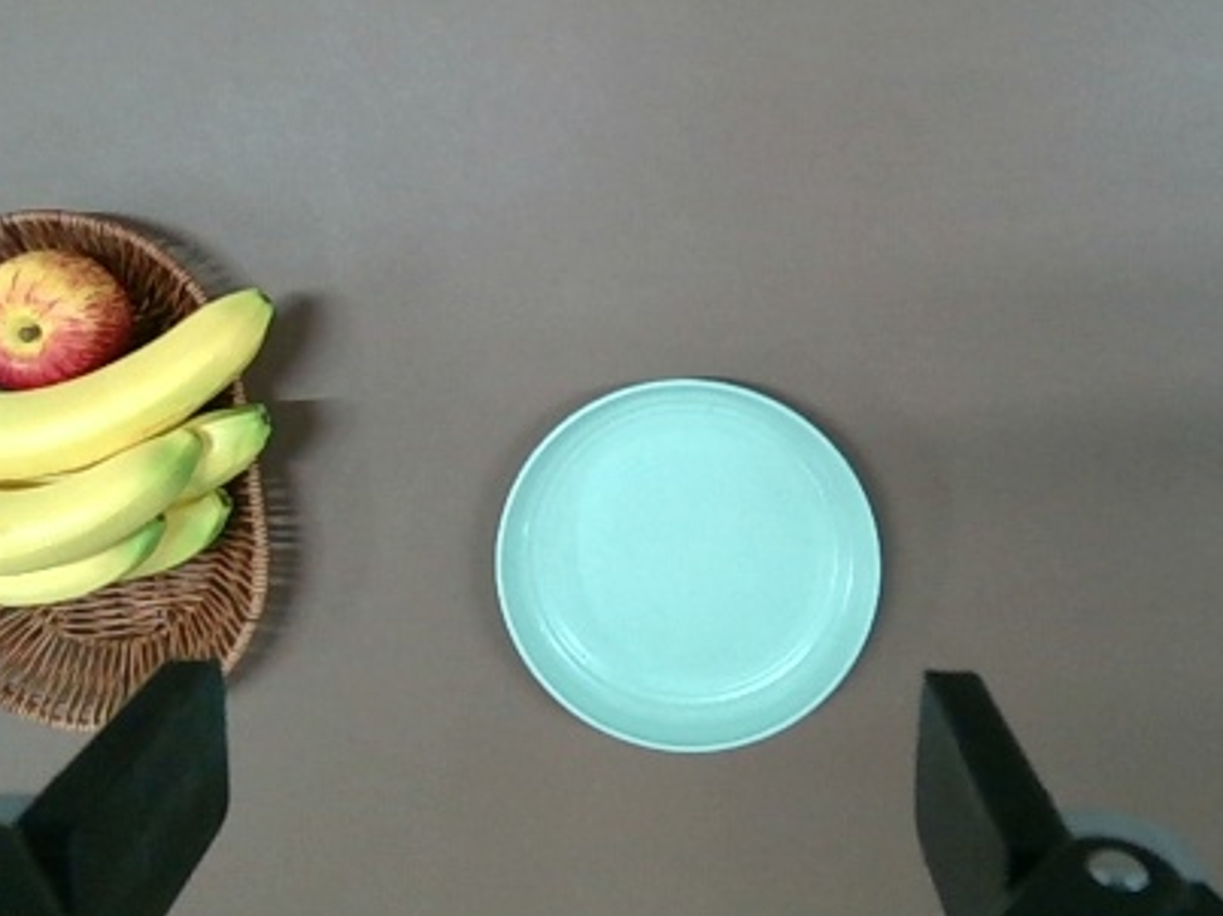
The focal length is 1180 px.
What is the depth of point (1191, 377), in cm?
60.8
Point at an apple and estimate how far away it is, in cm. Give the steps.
Position in the image: (50, 316)
Opposite edges: (18, 255), (71, 377)
Span in the image = sqrt((71 - 18)^2 + (377 - 255)^2) = 133 px
Actual span: about 6.6 cm
Depth = focal length * actual span / span in the image = 1180 * 6.6 / 133 = 58.6 cm
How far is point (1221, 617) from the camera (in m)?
0.618
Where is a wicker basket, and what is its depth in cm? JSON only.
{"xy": [65, 665], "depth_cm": 64.3}
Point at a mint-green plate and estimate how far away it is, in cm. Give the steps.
Position in the image: (690, 559)
Opposite edges: (499, 565), (878, 565)
Span in the image = 878 - 499 = 379 px
Actual span: about 19.8 cm
Depth = focal length * actual span / span in the image = 1180 * 19.8 / 379 = 61.6 cm
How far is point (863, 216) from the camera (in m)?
0.610
